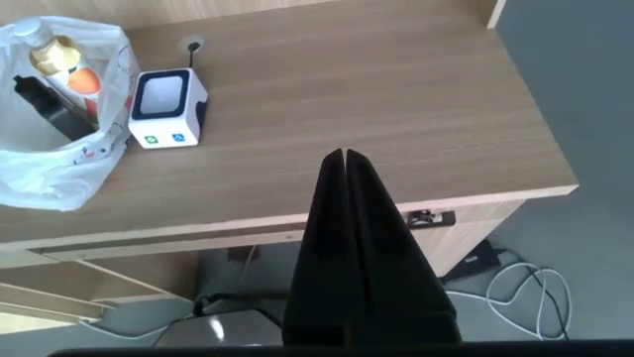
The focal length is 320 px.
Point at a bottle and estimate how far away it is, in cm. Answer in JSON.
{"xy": [57, 59], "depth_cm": 45.4}
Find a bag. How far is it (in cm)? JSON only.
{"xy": [53, 170], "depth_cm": 43.3}
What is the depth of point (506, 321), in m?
1.00
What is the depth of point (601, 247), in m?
1.08
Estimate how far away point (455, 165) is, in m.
0.45
